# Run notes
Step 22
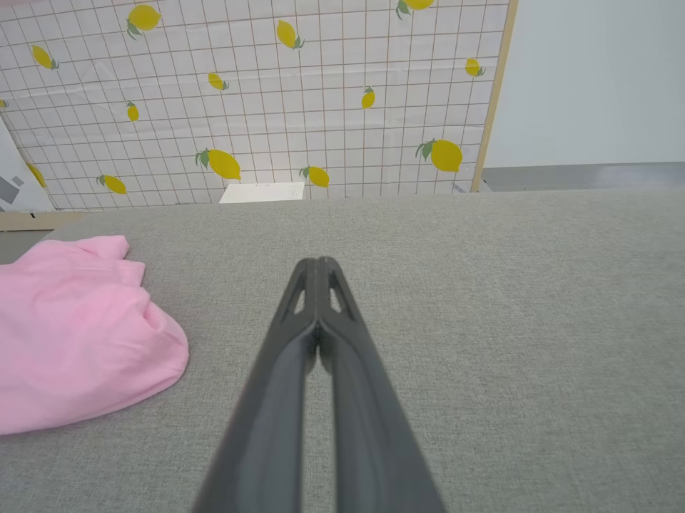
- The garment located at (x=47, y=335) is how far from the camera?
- ~20.2 cm
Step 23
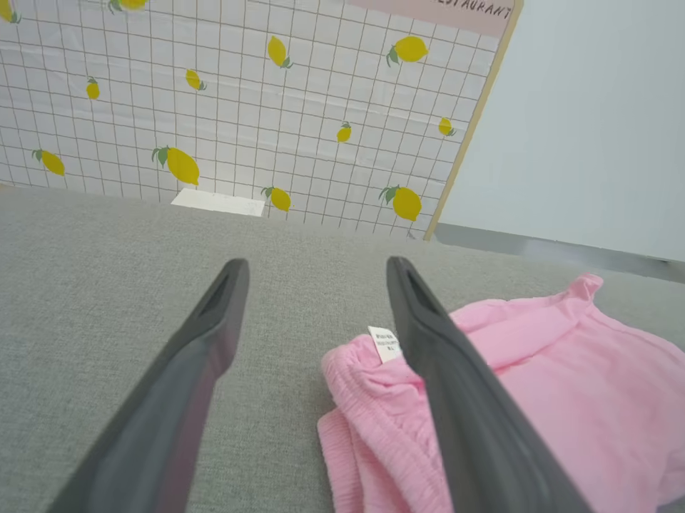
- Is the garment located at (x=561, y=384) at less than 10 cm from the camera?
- no
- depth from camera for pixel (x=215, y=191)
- ~87.6 cm
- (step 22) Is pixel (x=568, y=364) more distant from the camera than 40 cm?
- no
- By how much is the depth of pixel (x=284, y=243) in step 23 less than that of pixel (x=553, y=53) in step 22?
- 52.5 cm
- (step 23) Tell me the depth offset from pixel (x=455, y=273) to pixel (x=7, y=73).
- ~28.3 cm
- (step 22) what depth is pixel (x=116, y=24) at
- ~67.5 cm
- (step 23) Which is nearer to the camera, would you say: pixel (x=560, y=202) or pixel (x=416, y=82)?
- pixel (x=416, y=82)
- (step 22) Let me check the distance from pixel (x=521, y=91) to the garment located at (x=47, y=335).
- ~111.0 cm
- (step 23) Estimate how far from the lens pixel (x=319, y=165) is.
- ~85.4 cm
